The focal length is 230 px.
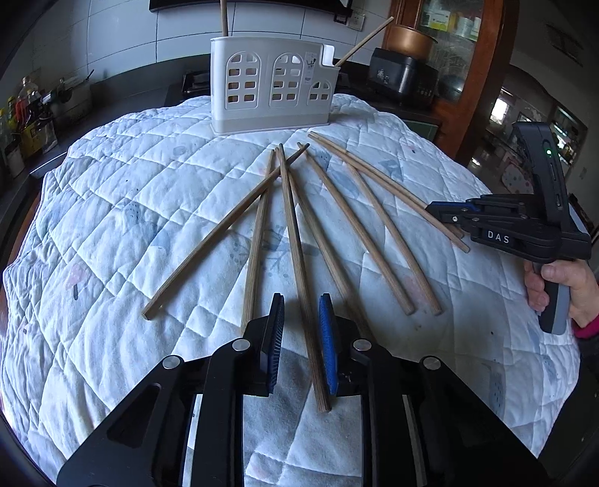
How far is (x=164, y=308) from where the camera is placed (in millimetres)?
120

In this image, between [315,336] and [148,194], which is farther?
[148,194]

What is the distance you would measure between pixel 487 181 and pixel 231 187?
364.9 cm

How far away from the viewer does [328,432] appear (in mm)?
87

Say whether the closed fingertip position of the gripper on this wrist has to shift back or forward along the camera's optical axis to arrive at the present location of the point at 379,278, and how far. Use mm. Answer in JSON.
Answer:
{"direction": "forward", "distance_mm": 28}

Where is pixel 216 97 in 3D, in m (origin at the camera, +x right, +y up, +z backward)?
(-0.113, 0.192, -0.246)

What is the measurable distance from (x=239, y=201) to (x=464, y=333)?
0.213 metres

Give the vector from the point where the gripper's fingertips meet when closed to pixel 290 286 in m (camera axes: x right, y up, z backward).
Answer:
(-0.007, 0.007, -0.013)

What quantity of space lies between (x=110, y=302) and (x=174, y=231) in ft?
0.247

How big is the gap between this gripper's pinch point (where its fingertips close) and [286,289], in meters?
0.015

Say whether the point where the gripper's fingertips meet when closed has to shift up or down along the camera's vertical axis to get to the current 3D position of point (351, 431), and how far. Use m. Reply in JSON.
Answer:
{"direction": "down", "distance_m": 0.063}

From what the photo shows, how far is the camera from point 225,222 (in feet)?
0.542

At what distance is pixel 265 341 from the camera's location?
3.05 inches

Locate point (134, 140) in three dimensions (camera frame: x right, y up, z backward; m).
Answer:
(-0.262, 0.160, -0.265)

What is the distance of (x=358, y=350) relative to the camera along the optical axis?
0.238 feet

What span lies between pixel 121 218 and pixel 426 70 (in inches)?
43.11

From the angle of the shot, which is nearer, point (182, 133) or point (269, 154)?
point (269, 154)

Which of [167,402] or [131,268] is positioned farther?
[131,268]

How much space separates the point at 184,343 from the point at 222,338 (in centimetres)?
2.3

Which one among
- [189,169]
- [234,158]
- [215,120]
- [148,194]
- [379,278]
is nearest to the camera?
[379,278]

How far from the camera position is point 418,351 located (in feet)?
0.399

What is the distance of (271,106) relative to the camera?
0.283 metres

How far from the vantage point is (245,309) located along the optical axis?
0.126m

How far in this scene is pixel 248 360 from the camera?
6.9cm

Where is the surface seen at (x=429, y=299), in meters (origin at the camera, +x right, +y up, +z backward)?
(0.093, -0.042, -0.147)

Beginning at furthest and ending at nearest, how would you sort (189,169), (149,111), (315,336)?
(149,111) > (189,169) > (315,336)

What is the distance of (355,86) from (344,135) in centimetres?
79.8
